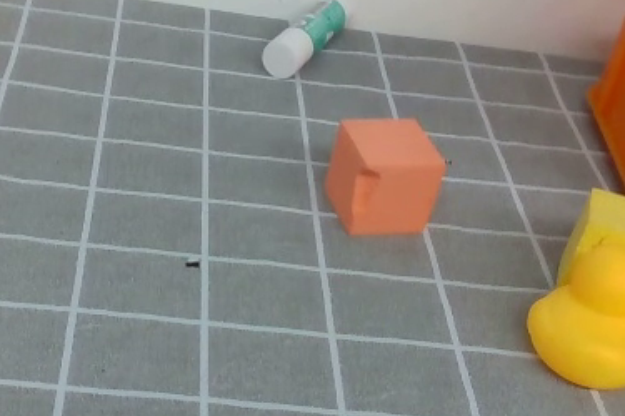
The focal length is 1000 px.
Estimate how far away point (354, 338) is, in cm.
39.3
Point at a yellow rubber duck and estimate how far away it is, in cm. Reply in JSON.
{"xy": [594, 336], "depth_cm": 37.9}
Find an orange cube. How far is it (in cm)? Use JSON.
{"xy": [385, 167], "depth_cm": 42.2}
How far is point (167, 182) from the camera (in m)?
0.457
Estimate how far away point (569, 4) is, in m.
0.585
